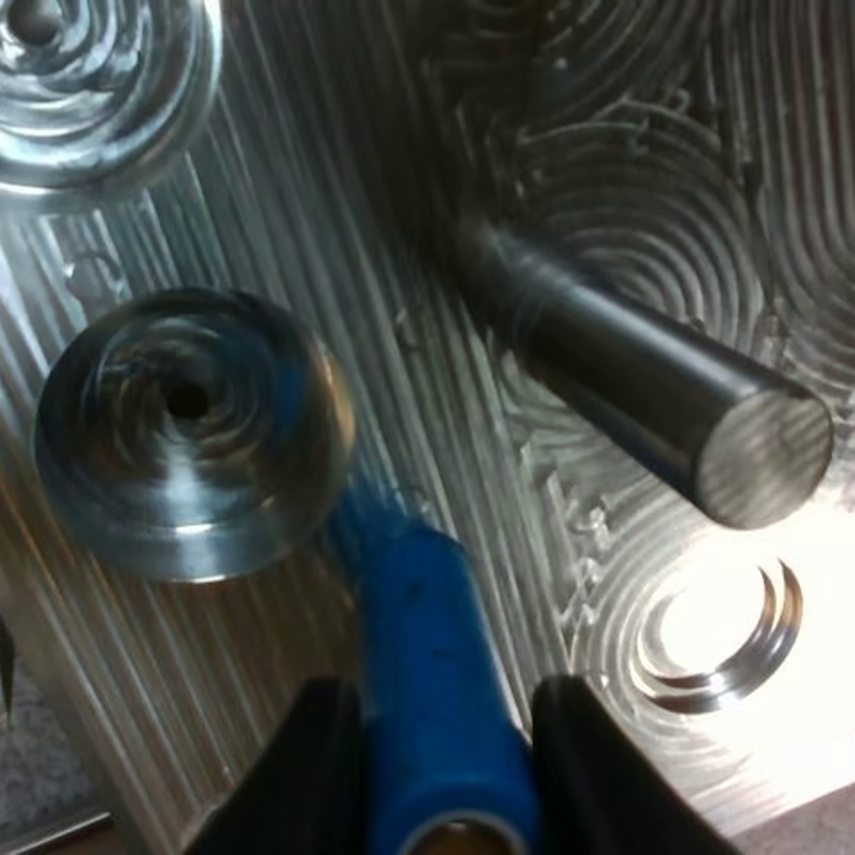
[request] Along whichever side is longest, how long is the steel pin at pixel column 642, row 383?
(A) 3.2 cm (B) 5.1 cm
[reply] (B)
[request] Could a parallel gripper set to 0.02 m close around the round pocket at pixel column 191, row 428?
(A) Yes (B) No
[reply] (B)
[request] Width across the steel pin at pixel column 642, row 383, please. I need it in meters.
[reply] 0.016 m
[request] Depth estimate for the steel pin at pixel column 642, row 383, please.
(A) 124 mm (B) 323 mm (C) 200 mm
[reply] (A)
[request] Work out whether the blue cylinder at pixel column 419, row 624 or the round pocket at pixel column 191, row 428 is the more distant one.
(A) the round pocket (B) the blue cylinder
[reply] (A)
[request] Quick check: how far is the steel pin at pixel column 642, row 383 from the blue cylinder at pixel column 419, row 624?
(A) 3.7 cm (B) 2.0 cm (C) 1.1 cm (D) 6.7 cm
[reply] (A)
